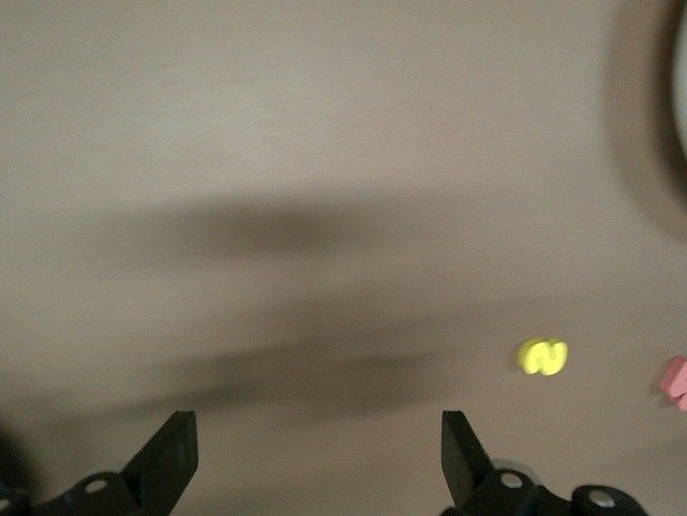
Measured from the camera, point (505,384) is 0.24 meters away.
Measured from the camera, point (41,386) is 0.19 meters away.
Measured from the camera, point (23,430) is 0.20 meters away.
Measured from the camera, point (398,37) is 0.19 meters away.
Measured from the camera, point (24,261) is 0.18 meters away.
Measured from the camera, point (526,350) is 0.24 meters away.
